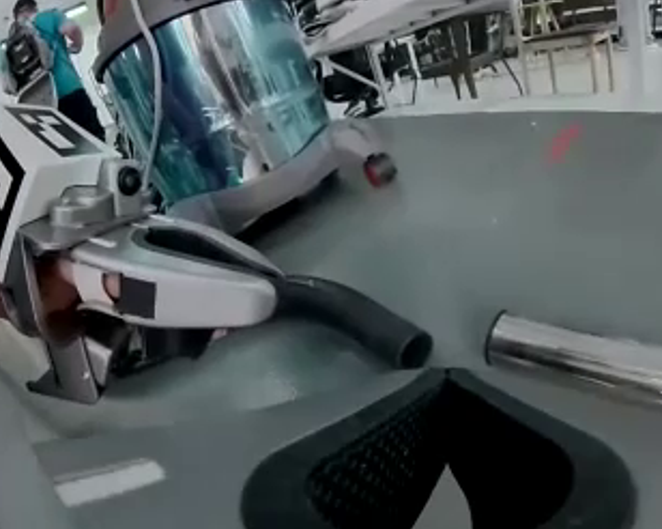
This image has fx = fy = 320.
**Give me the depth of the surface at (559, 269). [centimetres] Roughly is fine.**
21 centimetres.

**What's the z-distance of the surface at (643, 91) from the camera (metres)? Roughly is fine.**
0.65 metres.

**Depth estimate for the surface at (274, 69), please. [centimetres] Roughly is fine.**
40 centimetres.

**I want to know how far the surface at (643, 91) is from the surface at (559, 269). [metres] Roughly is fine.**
1.13 metres.

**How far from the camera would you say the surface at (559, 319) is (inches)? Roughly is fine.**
7 inches.

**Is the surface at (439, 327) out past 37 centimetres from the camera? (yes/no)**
No.

